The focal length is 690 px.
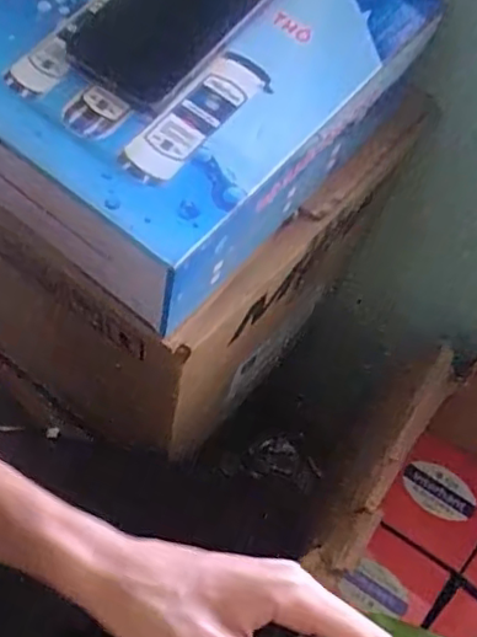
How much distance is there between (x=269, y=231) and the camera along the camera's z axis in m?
0.517

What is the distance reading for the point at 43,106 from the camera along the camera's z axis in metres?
0.463

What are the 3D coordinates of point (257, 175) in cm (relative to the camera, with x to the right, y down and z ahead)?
(0.7, -7.8, 45.0)

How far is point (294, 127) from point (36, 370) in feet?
1.367

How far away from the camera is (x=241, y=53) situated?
49.9 cm

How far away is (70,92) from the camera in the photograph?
1.540 ft

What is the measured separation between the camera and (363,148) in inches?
22.88

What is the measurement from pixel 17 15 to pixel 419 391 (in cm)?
45.7

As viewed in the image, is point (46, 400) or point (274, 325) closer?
point (274, 325)

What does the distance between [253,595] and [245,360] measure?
0.394 metres

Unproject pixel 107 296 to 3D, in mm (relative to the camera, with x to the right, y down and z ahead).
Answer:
(-92, -12, 491)

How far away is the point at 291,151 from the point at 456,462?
44.4 centimetres

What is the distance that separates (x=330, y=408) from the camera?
726 mm

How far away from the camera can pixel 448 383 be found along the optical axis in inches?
26.82

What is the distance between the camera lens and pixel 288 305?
638 millimetres

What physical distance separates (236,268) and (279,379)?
0.272 meters

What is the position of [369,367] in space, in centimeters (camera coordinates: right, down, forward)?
(12.4, 5.4, 71.5)

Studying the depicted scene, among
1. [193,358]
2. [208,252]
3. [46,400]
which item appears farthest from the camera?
[46,400]

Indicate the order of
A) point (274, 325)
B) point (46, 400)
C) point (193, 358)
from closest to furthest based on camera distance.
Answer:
point (193, 358) < point (274, 325) < point (46, 400)

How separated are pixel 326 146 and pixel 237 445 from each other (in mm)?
335

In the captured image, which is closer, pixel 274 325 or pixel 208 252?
pixel 208 252

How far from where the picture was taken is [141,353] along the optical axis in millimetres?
511
